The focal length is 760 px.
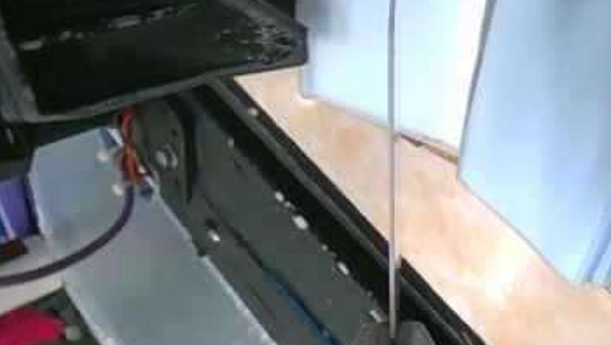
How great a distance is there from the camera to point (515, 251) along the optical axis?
9.65 inches

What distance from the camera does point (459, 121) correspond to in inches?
8.99

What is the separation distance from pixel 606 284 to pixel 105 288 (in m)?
0.68

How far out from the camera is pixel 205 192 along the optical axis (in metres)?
0.46

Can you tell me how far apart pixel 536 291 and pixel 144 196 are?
37.0 centimetres

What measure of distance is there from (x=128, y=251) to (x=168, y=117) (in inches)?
9.86

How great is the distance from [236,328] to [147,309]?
20.5 centimetres

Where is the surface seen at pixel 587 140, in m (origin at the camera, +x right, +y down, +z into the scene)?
(0.072, -0.008, 0.187)

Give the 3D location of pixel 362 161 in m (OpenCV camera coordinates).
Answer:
(0.024, -0.004, 0.307)

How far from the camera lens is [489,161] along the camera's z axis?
0.22 meters

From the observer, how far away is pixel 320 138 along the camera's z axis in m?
0.33

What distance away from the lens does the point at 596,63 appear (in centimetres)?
17.7

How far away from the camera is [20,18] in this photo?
8.56 inches

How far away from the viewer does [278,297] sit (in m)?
0.42

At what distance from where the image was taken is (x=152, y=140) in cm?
48.0

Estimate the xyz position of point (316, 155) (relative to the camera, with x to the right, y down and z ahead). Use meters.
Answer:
(0.006, -0.007, 0.337)

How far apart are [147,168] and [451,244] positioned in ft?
0.99

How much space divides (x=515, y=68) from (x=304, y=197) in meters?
0.18
